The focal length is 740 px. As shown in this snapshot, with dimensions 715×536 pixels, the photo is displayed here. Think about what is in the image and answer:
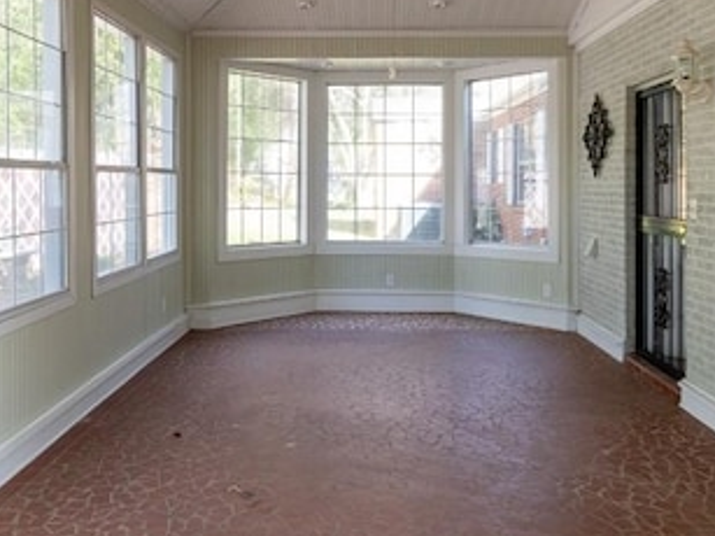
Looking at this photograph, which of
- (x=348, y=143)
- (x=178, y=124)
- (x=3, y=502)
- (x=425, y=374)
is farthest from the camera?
(x=348, y=143)

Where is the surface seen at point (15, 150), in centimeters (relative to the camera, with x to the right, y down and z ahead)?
(-170, -59, 363)

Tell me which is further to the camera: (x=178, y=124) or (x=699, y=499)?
(x=178, y=124)

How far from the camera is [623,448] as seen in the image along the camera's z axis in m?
3.97

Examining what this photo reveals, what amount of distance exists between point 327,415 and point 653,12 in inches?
135

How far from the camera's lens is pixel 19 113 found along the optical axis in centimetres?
366

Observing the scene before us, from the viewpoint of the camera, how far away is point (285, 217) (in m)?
7.48

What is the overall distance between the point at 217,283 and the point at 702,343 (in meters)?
4.19

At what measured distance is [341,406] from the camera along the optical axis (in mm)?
4670

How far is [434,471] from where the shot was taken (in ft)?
12.0

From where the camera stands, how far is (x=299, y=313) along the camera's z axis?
7621 mm

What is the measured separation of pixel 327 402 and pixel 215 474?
1248 mm

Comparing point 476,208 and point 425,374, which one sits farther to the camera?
point 476,208

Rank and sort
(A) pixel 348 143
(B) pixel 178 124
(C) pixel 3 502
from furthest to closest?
(A) pixel 348 143, (B) pixel 178 124, (C) pixel 3 502

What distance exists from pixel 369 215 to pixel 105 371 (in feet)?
11.8

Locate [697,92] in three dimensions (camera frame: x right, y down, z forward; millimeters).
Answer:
(1922, -1000, 4138)

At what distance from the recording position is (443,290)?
7.73 meters

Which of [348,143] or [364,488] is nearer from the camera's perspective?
[364,488]

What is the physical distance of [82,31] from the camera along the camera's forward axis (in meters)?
4.28

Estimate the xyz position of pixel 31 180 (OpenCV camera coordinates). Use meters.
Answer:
(-1.70, -0.46, 3.83)

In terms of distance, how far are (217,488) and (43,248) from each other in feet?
5.25

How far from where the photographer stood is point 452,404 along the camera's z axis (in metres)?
4.71

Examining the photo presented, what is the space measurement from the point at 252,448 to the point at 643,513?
6.19 ft
